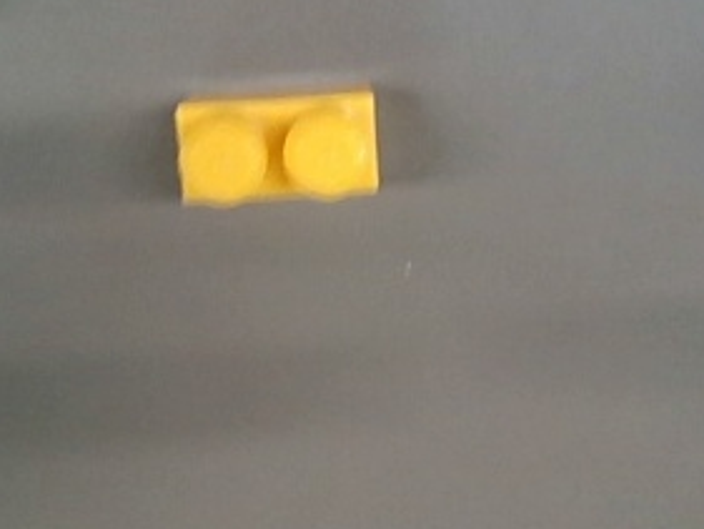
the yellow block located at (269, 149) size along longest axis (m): 0.06
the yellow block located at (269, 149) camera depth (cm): 31
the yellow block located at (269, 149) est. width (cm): 3
